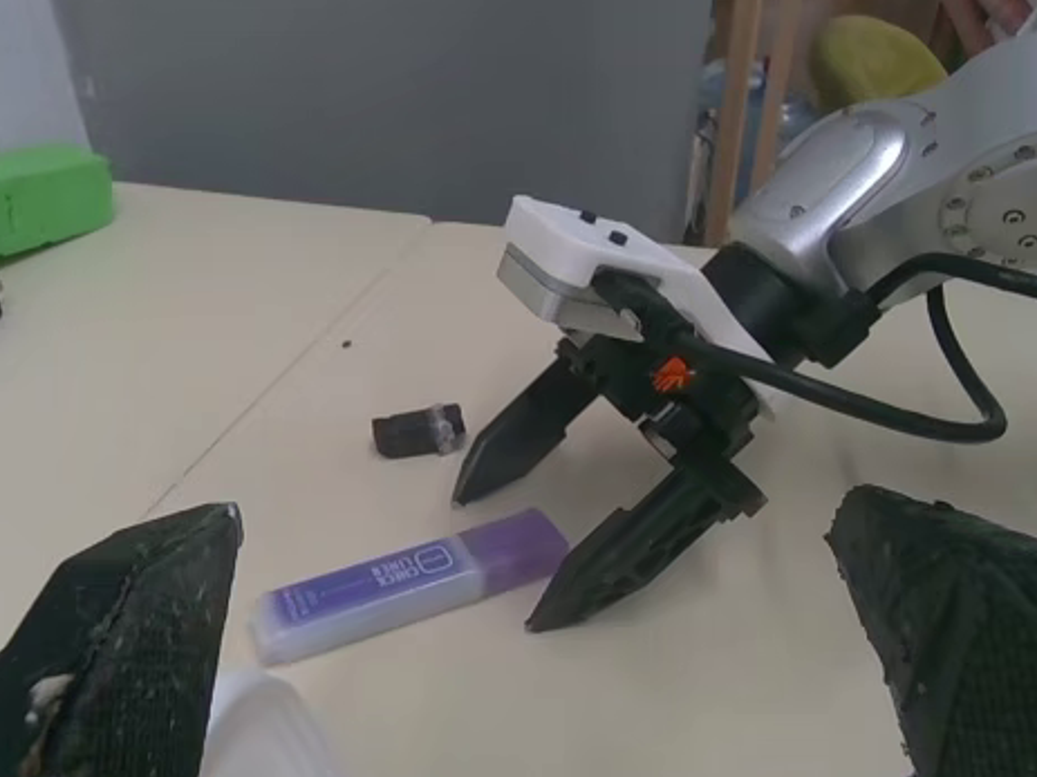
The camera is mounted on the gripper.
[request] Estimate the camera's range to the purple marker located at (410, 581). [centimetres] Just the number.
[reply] 30
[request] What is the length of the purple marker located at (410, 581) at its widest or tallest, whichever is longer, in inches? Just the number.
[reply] 4
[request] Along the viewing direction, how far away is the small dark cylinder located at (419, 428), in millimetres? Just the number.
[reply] 371
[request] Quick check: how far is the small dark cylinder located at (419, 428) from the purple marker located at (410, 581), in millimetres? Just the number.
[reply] 92
